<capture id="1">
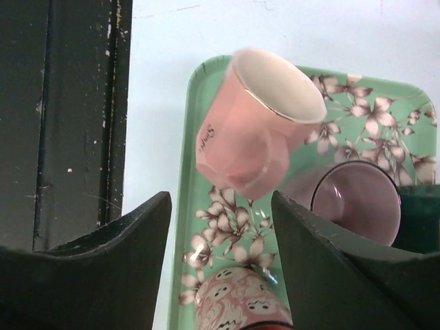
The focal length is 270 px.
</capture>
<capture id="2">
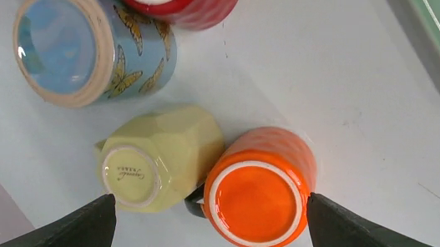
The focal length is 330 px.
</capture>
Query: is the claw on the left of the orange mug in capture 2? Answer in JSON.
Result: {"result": true}
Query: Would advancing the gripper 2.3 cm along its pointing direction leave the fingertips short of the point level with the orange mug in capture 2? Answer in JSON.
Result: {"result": true}
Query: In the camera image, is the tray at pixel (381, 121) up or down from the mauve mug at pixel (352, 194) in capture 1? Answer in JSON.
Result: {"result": "up"}
